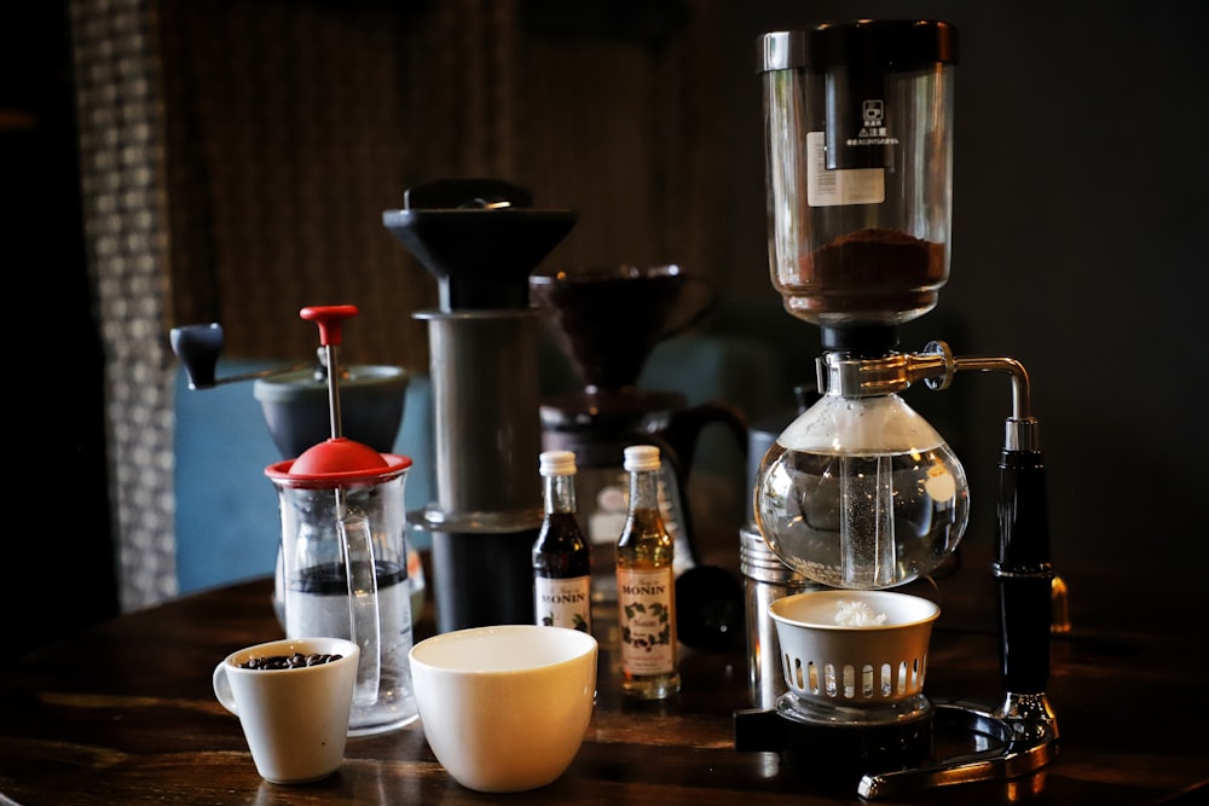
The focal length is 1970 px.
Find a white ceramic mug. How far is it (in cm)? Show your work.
Location: (504, 702)
Edge pixels: (420, 714), (594, 688)
Size in pixels = √((594 − 420)² + (714 − 688)²) = 176 px
Real size ≈ 8.2 cm
Depth = focal length × real size / size in pixels = 1970 × 8.2 / 176 = 91.8 cm
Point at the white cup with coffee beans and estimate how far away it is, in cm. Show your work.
Location: (291, 703)
Edge pixels: (279, 641), (305, 782)
Size in pixels = √((305 − 279)² + (782 − 641)²) = 143 px
Real size ≈ 6.8 cm
Depth = focal length × real size / size in pixels = 1970 × 6.8 / 143 = 93.7 cm
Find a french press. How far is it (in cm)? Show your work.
Location: (348, 552)
Edge pixels: (312, 309), (377, 730)
Size in pixels = √((377 − 312)² + (730 − 309)²) = 426 px
Real size ≈ 21.9 cm
Depth = focal length × real size / size in pixels = 1970 × 21.9 / 426 = 101.3 cm
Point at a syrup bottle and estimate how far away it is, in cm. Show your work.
Location: (646, 585)
Edge pixels: (641, 445), (651, 699)
Size in pixels = √((651 − 641)² + (699 − 445)²) = 254 px
Real size ≈ 13.4 cm
Depth = focal length × real size / size in pixels = 1970 × 13.4 / 254 = 103.9 cm
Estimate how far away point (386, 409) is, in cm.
116.0
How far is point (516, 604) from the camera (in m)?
1.081
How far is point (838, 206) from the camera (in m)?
0.940
